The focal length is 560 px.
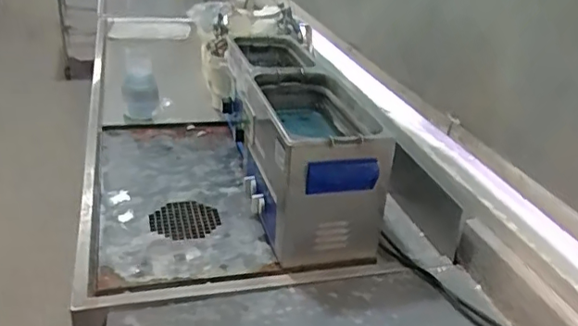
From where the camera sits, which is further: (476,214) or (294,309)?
(476,214)

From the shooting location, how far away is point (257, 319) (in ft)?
2.48

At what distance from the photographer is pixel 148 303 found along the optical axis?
77.6 cm

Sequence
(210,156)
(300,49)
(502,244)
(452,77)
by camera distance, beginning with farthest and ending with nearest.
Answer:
(300,49), (210,156), (452,77), (502,244)

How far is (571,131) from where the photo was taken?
72.8 cm

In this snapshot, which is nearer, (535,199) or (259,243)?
(535,199)

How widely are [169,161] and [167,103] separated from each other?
13.2cm

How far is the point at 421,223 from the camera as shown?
1.05 meters

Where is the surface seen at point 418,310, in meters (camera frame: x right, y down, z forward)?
(0.184, 0.210, 0.800)

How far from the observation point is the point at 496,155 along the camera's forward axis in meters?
0.92

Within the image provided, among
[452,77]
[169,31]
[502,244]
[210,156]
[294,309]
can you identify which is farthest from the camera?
[169,31]

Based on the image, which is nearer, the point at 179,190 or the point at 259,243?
the point at 259,243

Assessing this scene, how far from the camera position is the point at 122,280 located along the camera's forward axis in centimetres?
80.8

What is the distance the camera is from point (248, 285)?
2.664 feet

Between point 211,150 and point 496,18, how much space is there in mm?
589

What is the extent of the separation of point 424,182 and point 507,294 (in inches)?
11.58

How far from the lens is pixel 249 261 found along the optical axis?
0.87 m

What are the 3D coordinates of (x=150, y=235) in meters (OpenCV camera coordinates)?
(-0.218, 0.114, 0.885)

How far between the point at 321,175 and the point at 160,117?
0.53 meters

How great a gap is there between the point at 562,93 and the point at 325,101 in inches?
14.72

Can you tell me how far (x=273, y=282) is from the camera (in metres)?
0.82

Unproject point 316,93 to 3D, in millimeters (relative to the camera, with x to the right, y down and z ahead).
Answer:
(47, -121, 972)

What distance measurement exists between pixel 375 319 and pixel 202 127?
0.57m
